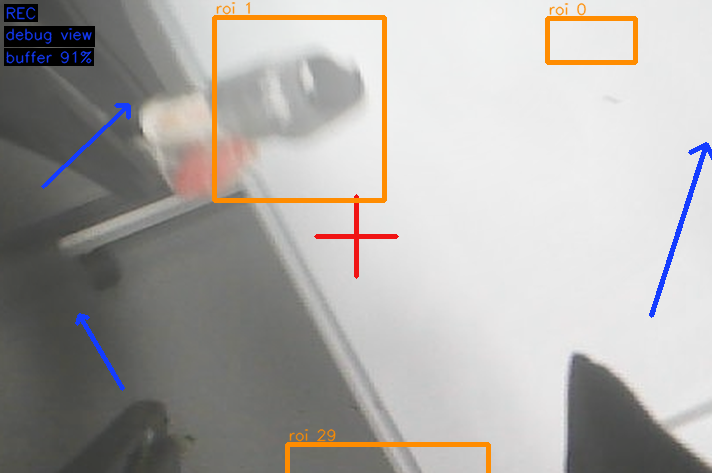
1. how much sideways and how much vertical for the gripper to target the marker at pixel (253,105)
Left: 1.1 inches, then up: 1.1 inches.
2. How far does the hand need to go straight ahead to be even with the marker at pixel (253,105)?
3.8 inches.
